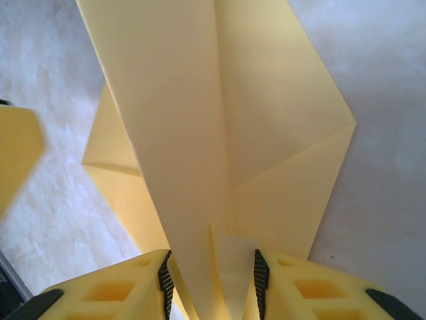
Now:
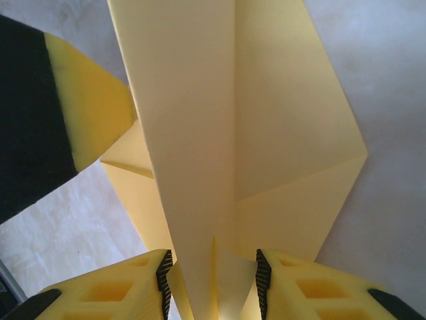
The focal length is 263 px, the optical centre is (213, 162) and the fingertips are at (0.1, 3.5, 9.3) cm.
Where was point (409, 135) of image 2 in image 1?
[385, 108]
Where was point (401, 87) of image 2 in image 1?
[375, 64]
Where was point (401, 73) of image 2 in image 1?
[375, 50]
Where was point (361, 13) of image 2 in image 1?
[337, 0]
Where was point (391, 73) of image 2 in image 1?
[365, 50]
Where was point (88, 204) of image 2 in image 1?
[82, 192]
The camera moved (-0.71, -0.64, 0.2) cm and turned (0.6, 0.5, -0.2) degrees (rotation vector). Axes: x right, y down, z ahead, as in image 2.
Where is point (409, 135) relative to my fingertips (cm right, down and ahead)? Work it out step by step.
Same point in image 1: (385, 108)
Lens distortion: small
With the camera's turn undone = (385, 108) rotated by (-0.6, -0.5, 0.2) degrees = (382, 112)
Shift in x = 382 - 409 = -27 px
Pixels from centre = 382 - 213 = 169 px
Depth = (focal length * move right - pixels from centre * move ahead) / shift = (263 * (-0.71) - 169 * 0.2) / (-27) = (-186.73 - 33.8) / (-27) = -220.53 / (-27) = 8.2 cm
Right of the camera = (x - centre x) * depth / focal length = (409 - 213) * 8.2 / 263 = 6.1 cm
Down from the camera = (y - centre y) * depth / focal length = (135 - 162) * 8.2 / 263 = -0.8 cm
From the fingertips = (right, down, depth) - fingertips = (6.1, -0.8, 8.2) - (0.1, 3.5, 9.3) = (6.0, -4.3, -1.1) cm
Between the fingers? no
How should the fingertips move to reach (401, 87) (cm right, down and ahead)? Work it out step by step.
Same point in image 1: (375, 64)
Lens distortion: small
With the camera's turn undone = (375, 64) rotated by (-0.6, -0.5, 0.2) degrees = (372, 68)
Shift in x = 372 - 401 = -29 px
Pixels from centre = 372 - 213 = 159 px
Depth = (focal length * move right - pixels from centre * move ahead) / shift = (263 * (-0.71) - 159 * 0.2) / (-29) = (-186.73 - 31.8) / (-29) = -218.53 / (-29) = 7.5 cm
Right of the camera = (x - centre x) * depth / focal length = (401 - 213) * 7.5 / 263 = 5.4 cm
Down from the camera = (y - centre y) * depth / focal length = (87 - 162) * 7.5 / 263 = -2.1 cm
From the fingertips = (right, down, depth) - fingertips = (5.4, -2.1, 7.5) - (0.1, 3.5, 9.3) = (5.3, -5.6, -1.8) cm
Between the fingers? no
